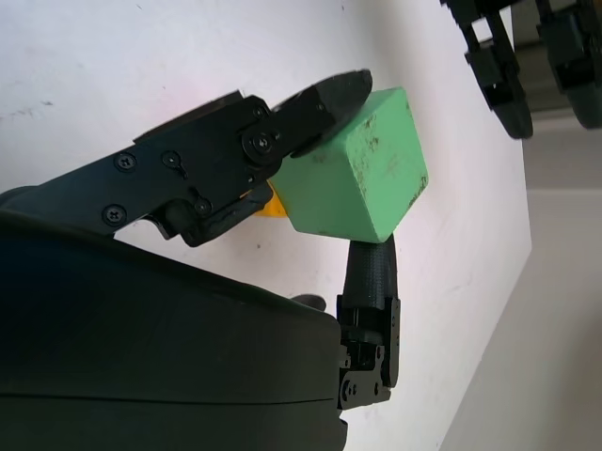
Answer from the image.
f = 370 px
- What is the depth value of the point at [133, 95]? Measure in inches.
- 8.3 inches
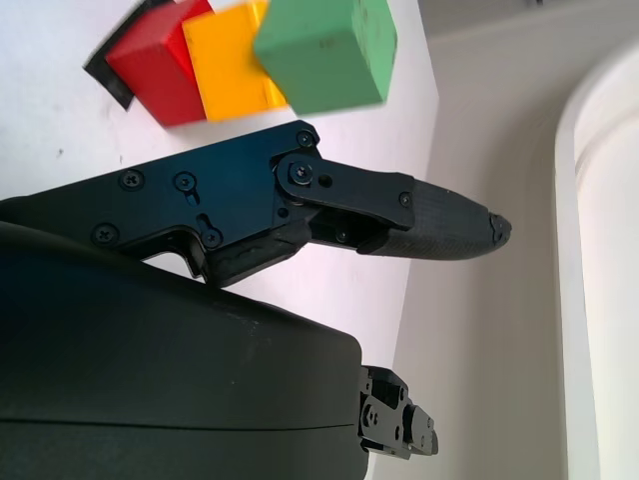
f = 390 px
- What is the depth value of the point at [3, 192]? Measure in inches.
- 6.8 inches
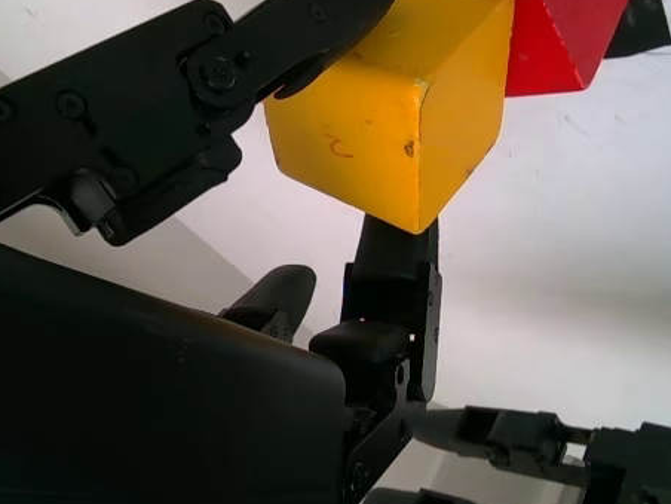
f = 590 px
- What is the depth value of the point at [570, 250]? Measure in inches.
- 13.4 inches
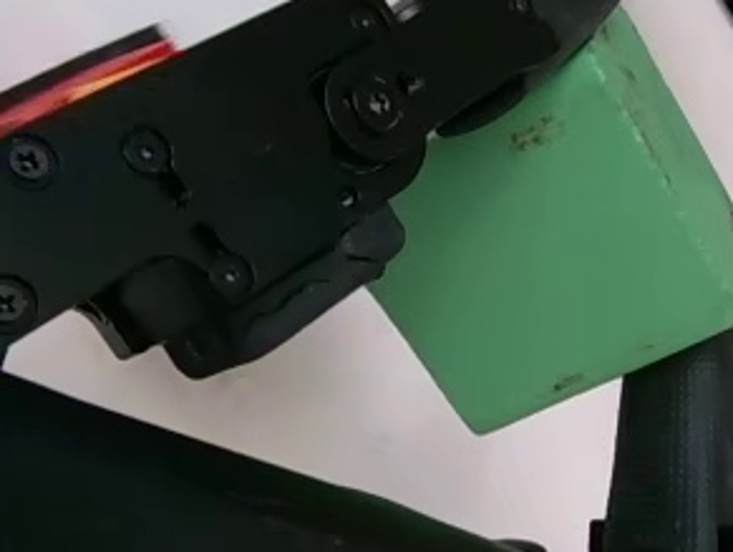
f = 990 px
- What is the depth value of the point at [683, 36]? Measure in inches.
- 20.5 inches
